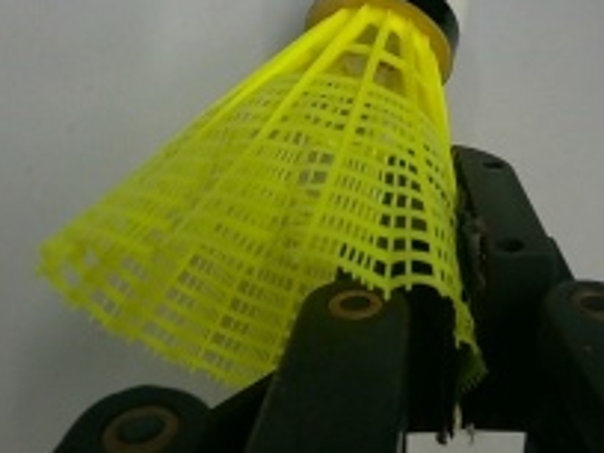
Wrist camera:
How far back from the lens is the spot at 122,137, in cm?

12.8 centimeters.

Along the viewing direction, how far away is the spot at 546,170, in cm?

13.3 centimeters.

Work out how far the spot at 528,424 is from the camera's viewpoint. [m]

0.077 meters.

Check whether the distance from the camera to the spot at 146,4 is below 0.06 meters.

No.

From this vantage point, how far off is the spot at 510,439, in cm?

12.8 centimeters.

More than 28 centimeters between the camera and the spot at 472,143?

No.

